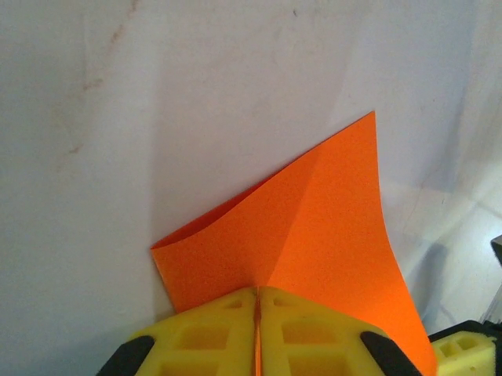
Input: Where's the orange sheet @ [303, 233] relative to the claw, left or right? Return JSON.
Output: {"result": "right"}
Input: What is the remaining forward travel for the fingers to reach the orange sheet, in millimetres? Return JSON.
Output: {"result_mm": 19}
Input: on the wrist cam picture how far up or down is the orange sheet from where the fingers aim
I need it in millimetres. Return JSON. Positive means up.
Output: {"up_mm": 12}
